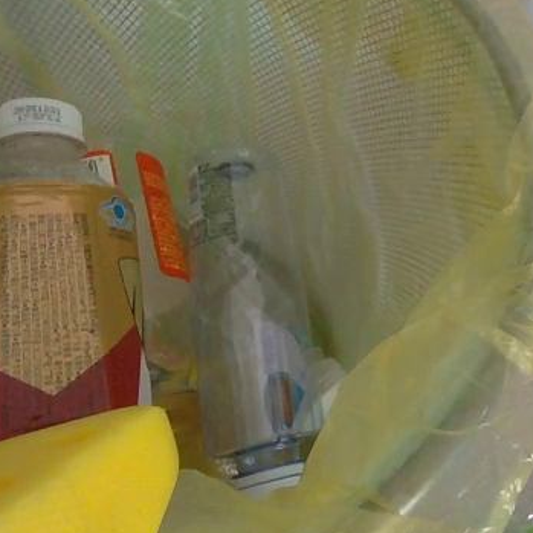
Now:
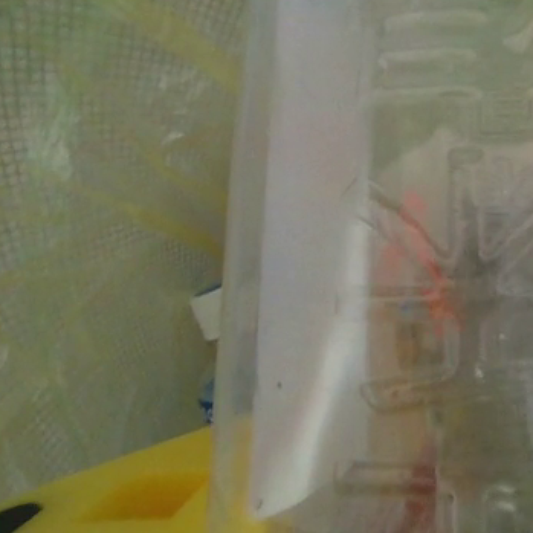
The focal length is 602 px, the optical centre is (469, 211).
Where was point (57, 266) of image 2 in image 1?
out of view
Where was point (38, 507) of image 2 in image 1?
on the gripper
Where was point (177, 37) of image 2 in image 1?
out of view
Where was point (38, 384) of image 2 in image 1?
out of view
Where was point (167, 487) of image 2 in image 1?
on the gripper
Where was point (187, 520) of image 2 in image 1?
on the gripper
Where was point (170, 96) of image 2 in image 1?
out of view
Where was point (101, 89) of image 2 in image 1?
out of view
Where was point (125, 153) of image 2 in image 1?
out of view
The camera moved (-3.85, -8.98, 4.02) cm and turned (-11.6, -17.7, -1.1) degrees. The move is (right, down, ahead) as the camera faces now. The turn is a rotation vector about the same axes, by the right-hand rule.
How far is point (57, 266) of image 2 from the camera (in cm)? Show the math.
In image 1: out of view, so can't triangulate
Depth ≈ 18.0 cm
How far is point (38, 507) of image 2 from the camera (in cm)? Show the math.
In image 1: it moves with the camera, so can't triangulate
Depth ≈ 6.2 cm
